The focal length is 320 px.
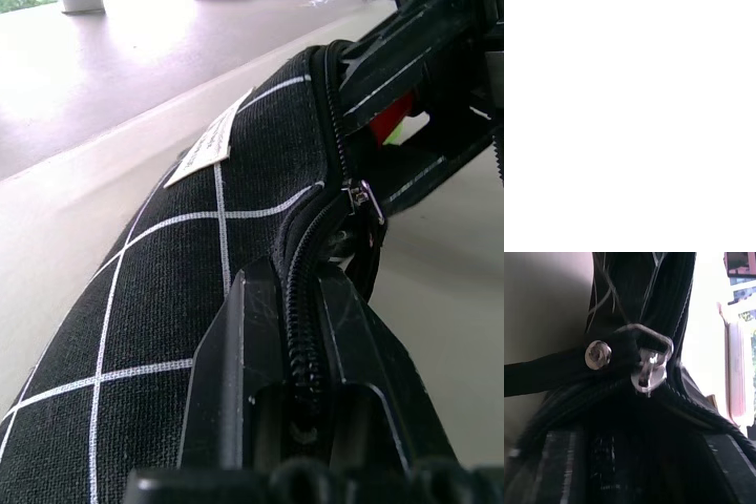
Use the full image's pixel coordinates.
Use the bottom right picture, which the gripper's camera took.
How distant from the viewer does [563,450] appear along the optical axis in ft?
0.203

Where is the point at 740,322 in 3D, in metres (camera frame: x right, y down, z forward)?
(0.204, -0.103, 0.610)

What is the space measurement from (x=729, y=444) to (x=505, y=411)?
0.260 feet

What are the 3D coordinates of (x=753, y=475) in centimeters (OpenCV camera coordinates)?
(2.3, 1.8, 5.9)

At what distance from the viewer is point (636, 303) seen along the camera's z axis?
0.268 ft

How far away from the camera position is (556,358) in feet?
0.247

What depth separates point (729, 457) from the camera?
6.2cm

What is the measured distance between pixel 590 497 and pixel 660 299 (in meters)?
0.050

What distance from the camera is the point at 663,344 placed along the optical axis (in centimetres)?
7.2

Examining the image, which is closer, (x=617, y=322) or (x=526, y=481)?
(x=526, y=481)

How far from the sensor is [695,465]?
0.213 ft

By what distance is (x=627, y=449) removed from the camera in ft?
0.241

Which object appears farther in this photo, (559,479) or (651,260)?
(651,260)

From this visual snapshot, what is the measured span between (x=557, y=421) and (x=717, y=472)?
3.5 cm

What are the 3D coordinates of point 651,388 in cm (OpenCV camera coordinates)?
(0.5, 0.2, 7.1)

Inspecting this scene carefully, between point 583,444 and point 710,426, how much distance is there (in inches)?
1.09

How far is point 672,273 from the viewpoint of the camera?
8.3 centimetres

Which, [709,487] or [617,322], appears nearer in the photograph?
[709,487]

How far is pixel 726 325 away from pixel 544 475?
598mm

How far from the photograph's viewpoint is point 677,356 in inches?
3.07
